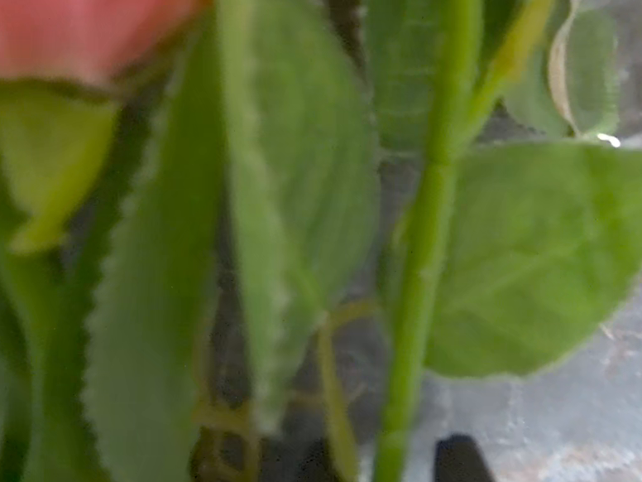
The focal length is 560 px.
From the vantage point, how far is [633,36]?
93mm

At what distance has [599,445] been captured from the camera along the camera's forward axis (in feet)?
0.40

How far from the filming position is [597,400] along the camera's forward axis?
4.68 inches

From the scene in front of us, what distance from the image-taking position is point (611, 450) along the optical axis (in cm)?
12.3
